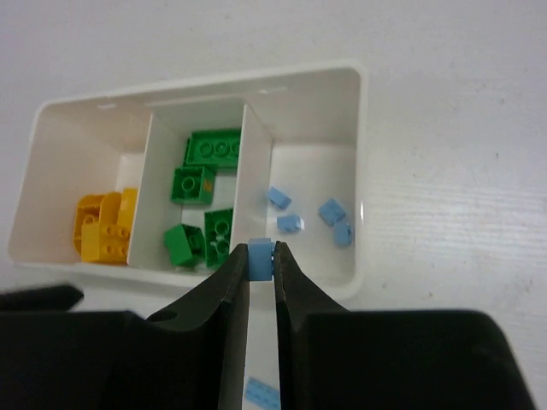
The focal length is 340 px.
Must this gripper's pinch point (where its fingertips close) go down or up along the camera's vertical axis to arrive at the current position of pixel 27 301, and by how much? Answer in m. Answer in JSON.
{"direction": "down", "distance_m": 0.027}

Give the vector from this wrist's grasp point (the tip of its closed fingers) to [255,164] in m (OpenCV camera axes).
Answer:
(-0.011, -0.053, 0.116)

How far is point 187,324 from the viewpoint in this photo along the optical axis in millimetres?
65

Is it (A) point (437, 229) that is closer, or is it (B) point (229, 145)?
(A) point (437, 229)

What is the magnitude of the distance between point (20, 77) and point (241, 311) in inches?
21.02

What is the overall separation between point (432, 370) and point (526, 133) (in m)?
0.285

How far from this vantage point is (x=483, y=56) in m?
0.268

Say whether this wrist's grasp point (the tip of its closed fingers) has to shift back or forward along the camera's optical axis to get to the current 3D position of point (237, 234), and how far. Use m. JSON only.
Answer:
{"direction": "forward", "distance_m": 0.086}

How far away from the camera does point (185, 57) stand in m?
0.369

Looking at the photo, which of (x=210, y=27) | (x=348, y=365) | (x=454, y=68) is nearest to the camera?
(x=348, y=365)

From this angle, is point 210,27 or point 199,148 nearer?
point 199,148

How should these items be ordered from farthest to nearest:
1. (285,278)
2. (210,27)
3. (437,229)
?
(210,27) > (437,229) > (285,278)

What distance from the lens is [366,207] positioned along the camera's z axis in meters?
0.272

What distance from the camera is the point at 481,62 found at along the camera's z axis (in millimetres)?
268

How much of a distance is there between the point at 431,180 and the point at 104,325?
0.880ft

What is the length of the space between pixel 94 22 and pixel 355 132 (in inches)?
15.21

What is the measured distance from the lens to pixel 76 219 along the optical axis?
31.1 cm

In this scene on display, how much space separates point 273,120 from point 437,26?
6.47 inches

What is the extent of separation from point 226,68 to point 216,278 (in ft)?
0.975

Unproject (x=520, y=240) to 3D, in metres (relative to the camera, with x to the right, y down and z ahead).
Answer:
(0.172, 0.023, 0.234)

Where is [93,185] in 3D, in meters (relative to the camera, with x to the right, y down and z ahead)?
(-0.181, -0.022, 0.333)

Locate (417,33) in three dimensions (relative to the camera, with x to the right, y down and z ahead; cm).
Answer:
(12.4, -15.1, 29.0)

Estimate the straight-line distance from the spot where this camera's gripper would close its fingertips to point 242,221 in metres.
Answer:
0.095

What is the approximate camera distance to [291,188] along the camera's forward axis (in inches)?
11.52

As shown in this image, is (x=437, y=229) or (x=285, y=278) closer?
(x=285, y=278)

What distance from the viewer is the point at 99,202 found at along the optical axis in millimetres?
320

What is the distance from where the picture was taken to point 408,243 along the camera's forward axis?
10.10 inches
